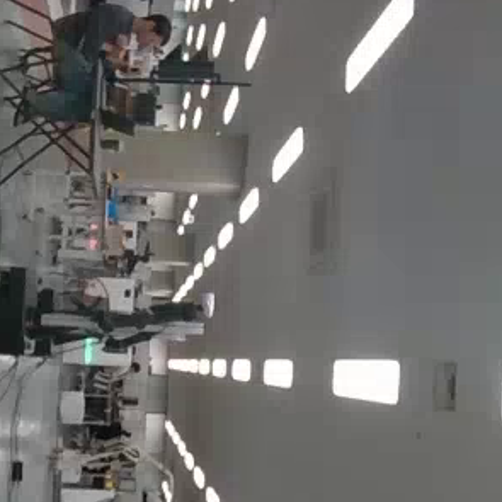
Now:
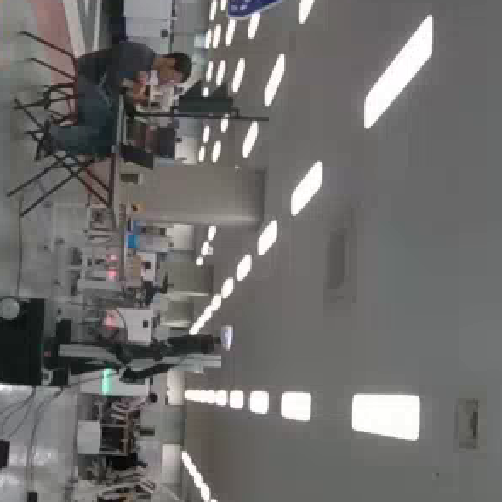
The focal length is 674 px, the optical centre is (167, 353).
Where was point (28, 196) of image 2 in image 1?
[7, 163]
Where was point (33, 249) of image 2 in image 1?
[12, 218]
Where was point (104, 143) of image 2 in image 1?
[84, 109]
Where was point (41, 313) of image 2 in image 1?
[22, 283]
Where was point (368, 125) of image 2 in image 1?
[349, 89]
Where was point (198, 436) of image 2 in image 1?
[181, 405]
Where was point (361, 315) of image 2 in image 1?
[342, 282]
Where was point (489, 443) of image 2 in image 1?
[467, 405]
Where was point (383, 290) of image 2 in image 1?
[364, 256]
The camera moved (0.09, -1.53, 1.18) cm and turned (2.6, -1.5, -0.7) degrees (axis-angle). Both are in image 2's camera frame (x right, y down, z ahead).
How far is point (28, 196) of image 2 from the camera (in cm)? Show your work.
Same point in image 1: (7, 163)
Lens distortion: small
Corrected for the turn = (7, 163) rotated by (-2.6, 1.5, 0.7) degrees = (29, 195)
Parallax in x = 29 - 28 = 1 px, too small to triangulate
Estimated depth ≈ 522.8 cm
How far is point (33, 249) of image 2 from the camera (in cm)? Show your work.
Same point in image 1: (12, 218)
Lens distortion: small
Corrected for the turn = (12, 218) rotated by (-2.6, 1.5, 0.7) degrees = (33, 248)
Parallax in y = 248 - 249 = -1 px, too small to triangulate
Estimated depth ≈ 562.6 cm
